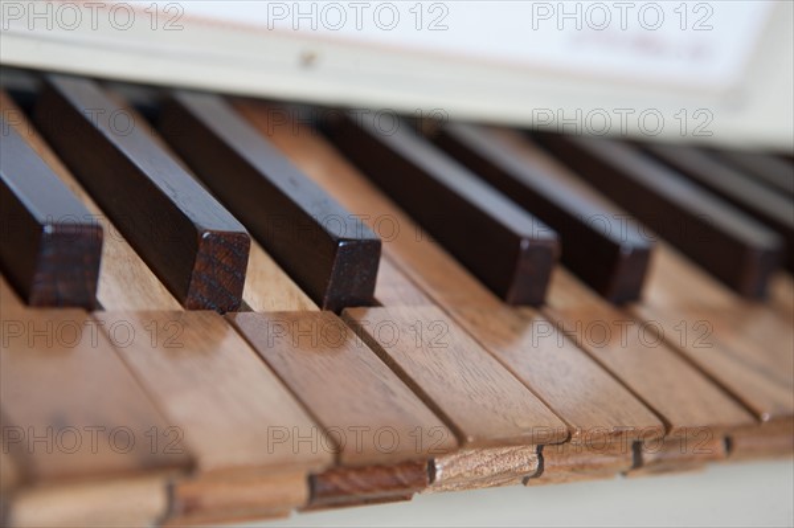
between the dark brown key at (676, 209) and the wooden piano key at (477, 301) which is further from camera dark brown key
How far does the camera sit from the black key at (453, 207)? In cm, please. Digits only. 34.0
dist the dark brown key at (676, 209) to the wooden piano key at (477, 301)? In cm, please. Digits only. 8.1
